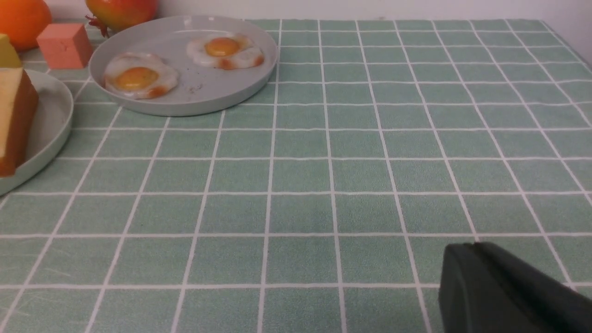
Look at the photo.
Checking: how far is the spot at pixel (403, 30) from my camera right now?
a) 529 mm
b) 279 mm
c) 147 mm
a
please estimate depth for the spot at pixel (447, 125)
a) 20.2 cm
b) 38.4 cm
b
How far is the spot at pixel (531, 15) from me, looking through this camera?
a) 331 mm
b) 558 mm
b
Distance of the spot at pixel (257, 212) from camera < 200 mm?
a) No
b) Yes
a
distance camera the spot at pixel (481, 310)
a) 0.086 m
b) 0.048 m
a
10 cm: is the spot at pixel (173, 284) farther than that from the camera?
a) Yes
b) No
a
